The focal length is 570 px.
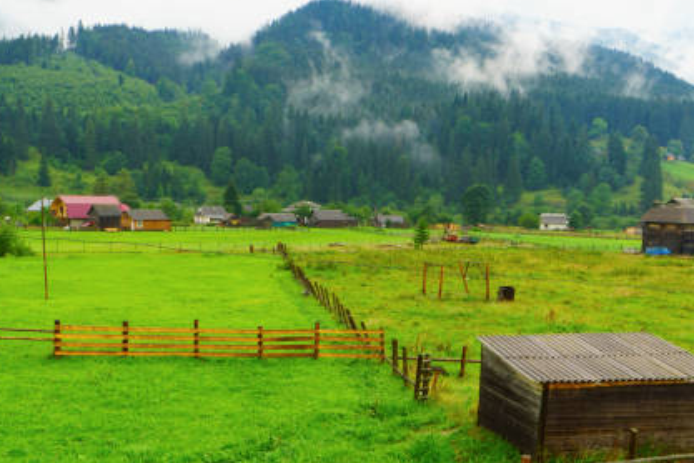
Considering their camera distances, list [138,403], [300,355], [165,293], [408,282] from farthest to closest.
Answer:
[408,282], [165,293], [300,355], [138,403]

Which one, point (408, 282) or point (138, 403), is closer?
point (138, 403)

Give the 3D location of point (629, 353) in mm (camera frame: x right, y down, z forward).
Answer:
(7909, 3430, 15265)

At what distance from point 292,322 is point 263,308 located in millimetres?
4259

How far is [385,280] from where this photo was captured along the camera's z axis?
4820cm

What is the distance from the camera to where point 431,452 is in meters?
14.1

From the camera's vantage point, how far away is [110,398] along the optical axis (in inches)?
718

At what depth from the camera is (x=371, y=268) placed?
5542 centimetres

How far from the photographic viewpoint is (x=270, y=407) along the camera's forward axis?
17539mm

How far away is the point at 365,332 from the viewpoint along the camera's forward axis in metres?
23.3

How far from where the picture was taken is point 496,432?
15169 millimetres

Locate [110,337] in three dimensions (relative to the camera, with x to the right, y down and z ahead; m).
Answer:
(-9.70, 4.40, 23.72)

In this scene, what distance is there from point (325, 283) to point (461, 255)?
30.6 m

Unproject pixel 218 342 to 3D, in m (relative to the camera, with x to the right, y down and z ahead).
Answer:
(-5.67, 4.97, 25.33)

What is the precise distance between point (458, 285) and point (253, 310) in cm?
1931

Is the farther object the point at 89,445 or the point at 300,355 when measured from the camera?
the point at 300,355

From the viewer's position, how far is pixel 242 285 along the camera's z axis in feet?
144

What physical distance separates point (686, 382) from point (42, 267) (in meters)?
53.8

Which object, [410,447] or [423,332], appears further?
[423,332]

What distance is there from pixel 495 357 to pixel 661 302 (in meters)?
30.4

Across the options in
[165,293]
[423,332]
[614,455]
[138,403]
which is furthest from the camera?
[165,293]

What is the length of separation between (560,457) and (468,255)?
5967 cm

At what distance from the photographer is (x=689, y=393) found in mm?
13952
